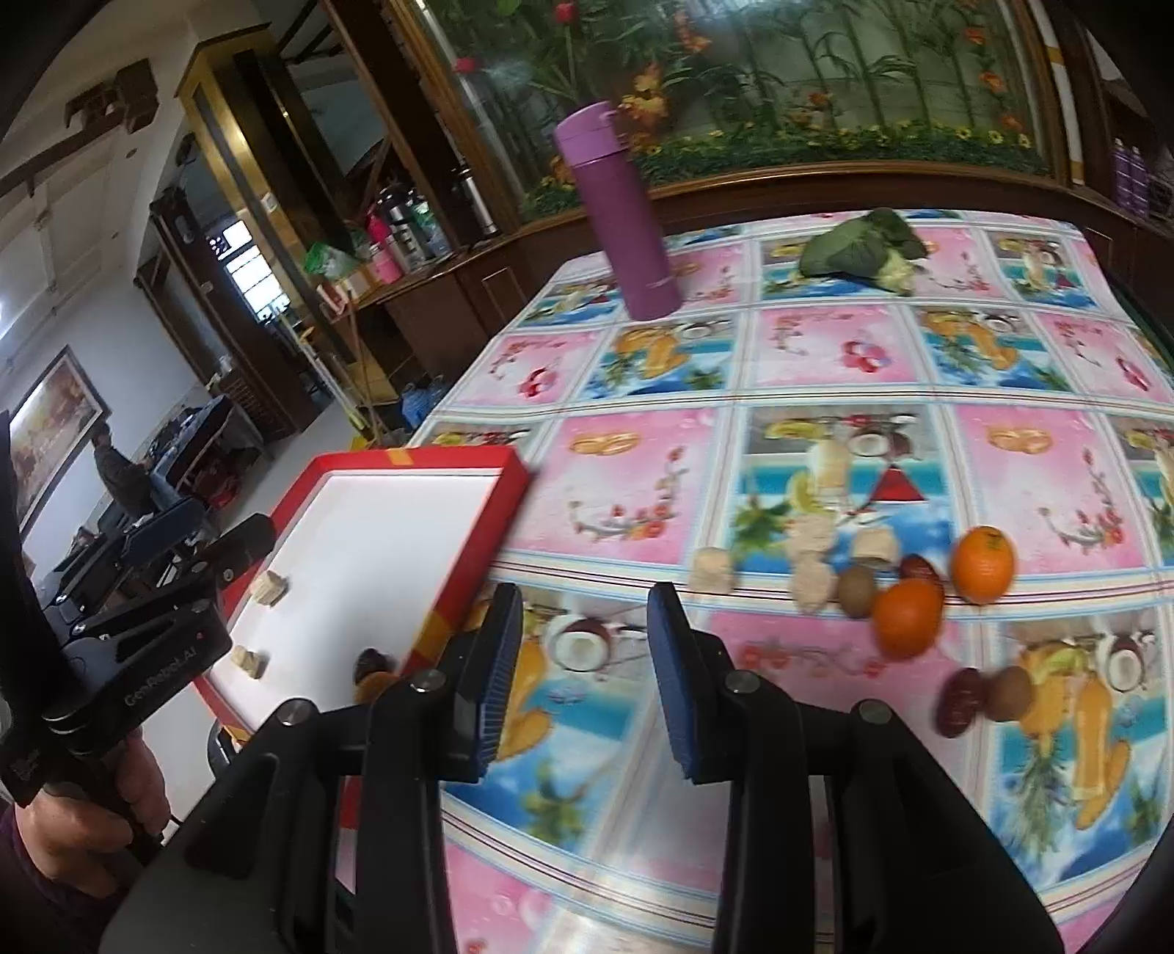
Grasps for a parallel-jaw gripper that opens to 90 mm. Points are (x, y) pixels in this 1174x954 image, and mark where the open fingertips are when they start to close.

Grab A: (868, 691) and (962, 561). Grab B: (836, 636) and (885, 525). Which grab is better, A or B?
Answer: B

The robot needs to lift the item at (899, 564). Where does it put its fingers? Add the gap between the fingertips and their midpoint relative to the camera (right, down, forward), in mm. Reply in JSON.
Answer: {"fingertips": [[801, 650], [892, 519]], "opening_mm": 83, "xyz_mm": [123, 43, 174]}

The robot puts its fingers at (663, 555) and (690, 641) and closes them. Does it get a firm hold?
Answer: No

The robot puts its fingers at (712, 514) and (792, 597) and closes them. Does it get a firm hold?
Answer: No

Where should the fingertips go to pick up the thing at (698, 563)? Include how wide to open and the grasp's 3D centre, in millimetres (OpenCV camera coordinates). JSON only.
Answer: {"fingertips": [[705, 608], [723, 545]], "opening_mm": 37, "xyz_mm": [65, 44, 210]}

